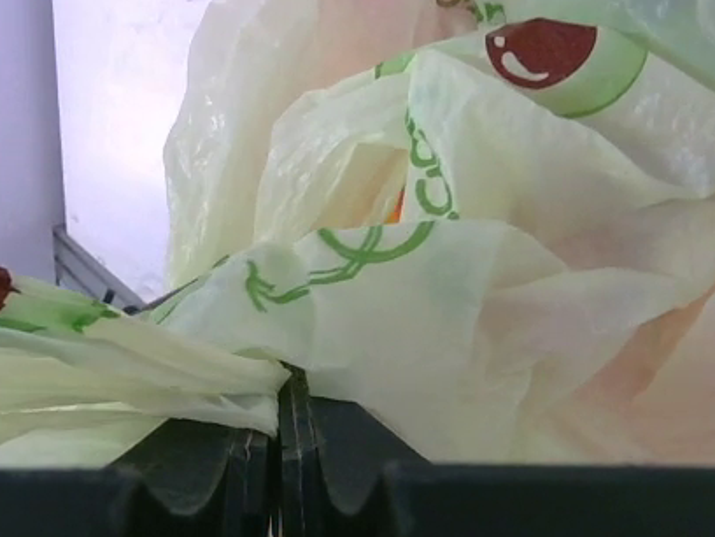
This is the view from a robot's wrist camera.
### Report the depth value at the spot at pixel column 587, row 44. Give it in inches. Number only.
5.9

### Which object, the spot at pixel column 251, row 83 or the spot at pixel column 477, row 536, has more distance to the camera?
spot at pixel column 251, row 83

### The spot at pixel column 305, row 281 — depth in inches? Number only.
4.5

